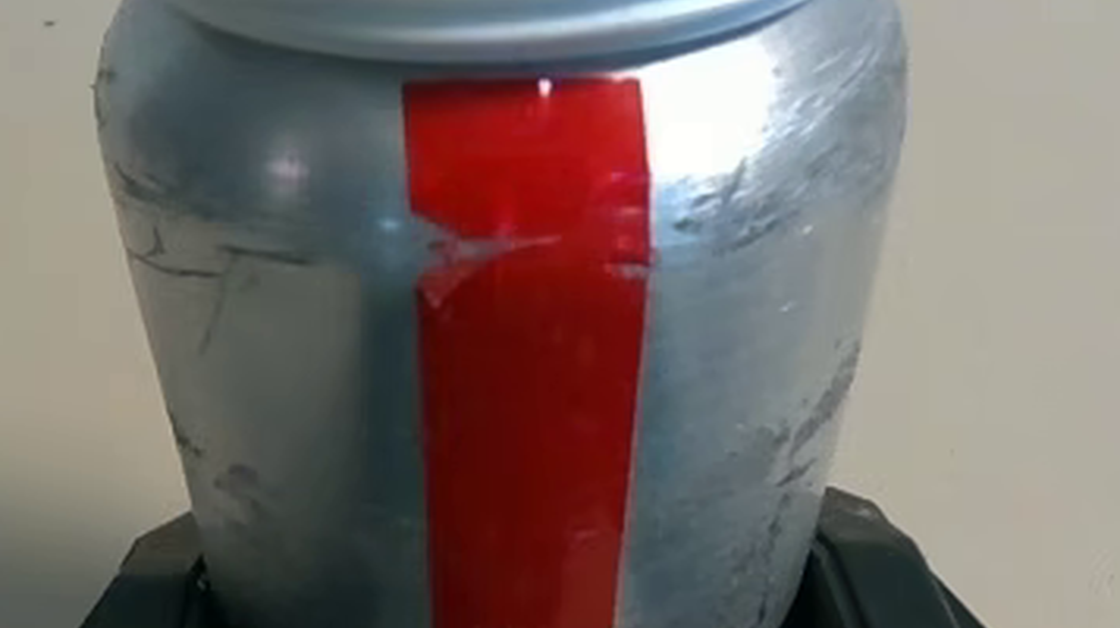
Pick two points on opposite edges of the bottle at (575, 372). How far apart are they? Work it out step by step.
True size ~ 4.6 cm
Endpoints: (161, 372), (854, 372)
Size in pixels = 854 - 161 = 693 px
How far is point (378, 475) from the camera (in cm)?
7.6
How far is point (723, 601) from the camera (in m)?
0.09
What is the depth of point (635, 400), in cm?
7.1
